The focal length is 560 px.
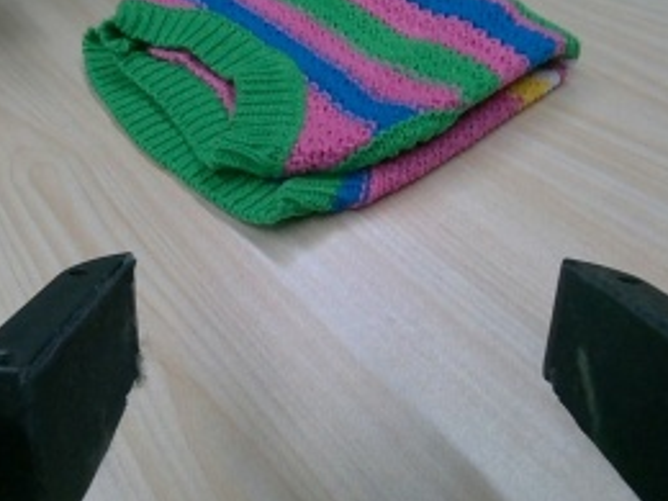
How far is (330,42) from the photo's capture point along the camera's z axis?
207mm

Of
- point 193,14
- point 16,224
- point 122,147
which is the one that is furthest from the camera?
point 193,14

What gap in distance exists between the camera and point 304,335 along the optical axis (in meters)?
0.149

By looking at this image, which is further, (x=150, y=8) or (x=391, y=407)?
(x=150, y=8)

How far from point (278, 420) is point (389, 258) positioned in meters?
0.056

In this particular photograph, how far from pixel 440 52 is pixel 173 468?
0.150 m

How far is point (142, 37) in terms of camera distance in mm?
215

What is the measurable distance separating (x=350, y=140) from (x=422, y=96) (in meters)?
0.028

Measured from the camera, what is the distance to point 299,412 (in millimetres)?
136

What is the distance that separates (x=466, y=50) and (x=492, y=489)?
133 mm

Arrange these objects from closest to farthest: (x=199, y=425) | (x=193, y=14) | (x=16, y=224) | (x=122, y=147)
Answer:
1. (x=199, y=425)
2. (x=16, y=224)
3. (x=122, y=147)
4. (x=193, y=14)

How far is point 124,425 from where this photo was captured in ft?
0.441

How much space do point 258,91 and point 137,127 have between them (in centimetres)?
4.9

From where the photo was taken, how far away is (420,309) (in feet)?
0.499

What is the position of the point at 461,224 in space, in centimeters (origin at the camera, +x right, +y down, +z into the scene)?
(3.7, -0.8, 17.0)

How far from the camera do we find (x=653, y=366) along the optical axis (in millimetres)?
76

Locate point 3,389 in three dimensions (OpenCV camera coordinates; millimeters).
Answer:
(-36, 15, 59)

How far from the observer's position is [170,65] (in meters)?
0.214

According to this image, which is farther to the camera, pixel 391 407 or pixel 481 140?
pixel 481 140

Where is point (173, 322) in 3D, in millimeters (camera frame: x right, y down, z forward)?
(-45, 20, 153)

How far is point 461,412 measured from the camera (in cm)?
13.4

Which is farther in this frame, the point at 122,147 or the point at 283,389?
the point at 122,147
